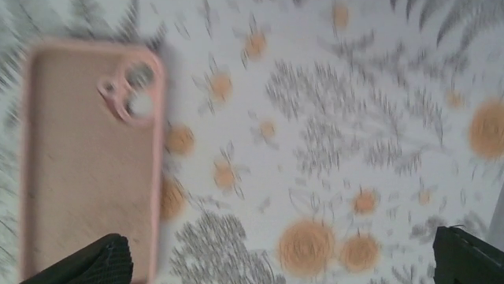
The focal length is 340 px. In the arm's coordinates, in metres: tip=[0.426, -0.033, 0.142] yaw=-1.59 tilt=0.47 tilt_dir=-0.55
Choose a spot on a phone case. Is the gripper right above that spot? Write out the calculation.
Phone case: pixel (92, 138)
Where the gripper would land: (238, 173)
Offset right in the image ≈ -0.088 m
Offset up in the image ≈ 0.025 m
Image right, in the arm's axes = (cos(yaw), sin(yaw)) = (cos(-1.59), sin(-1.59)) = (-0.019, -1.000)
Image up, in the arm's axes = (-sin(yaw), cos(yaw)) = (1.000, -0.019)
Move = offset right × image right + offset up × image up = -0.088 × (-0.019, -1.000) + 0.025 × (1.000, -0.019) = (0.027, 0.088) m
Target = tip + move = (0.426, -0.033) + (0.027, 0.088) = (0.453, 0.055) m
Length of the move = √(0.027² + 0.088²) = 0.092 m
Lined up (within 0.02 m)? 0.092 ≥ 0.02, so no
